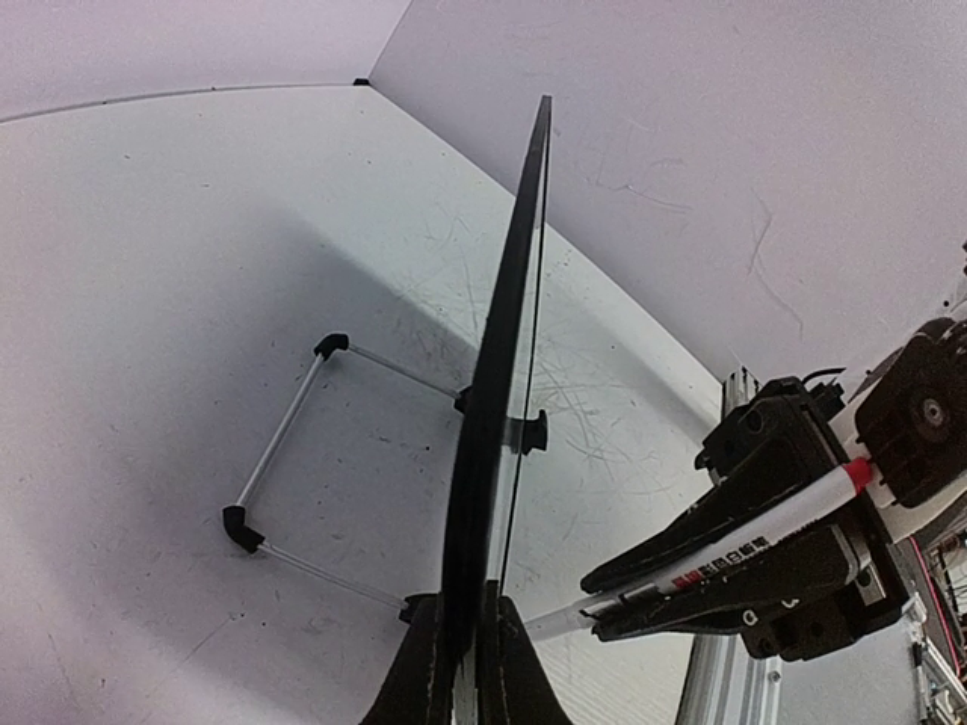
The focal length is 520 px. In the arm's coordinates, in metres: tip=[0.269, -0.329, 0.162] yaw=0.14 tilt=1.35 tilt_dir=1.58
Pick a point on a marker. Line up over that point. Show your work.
Marker: pixel (843, 482)
Where the gripper would land: (291, 705)
Error right in the picture ~ 0.098 m
Error up in the picture ~ 0.030 m
Picture right, in the arm's axes = (cos(yaw), sin(yaw)) = (cos(0.14), sin(0.14)) = (0.990, 0.140)
Picture up, in the arm's axes = (-sin(yaw), cos(yaw)) = (-0.140, 0.990)
Move = error right * picture right + error up * picture up = 0.098 * (0.990, 0.140) + 0.030 * (-0.140, 0.990) = (0.093, 0.043) m
New position = tip + move = (0.269, -0.329) + (0.093, 0.043) = (0.362, -0.286) m
Distance to move = sqrt(0.093**2 + 0.043**2) = 0.102 m
Lined up to begin with (within 0.02 m)? 0.102 >= 0.02, so no
